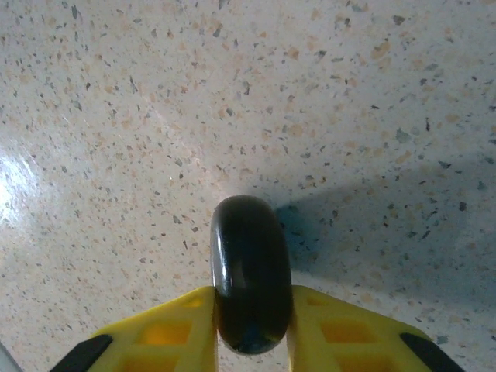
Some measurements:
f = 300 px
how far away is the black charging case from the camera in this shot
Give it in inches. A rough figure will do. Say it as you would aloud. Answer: three inches
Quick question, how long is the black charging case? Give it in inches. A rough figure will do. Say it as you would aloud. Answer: two inches
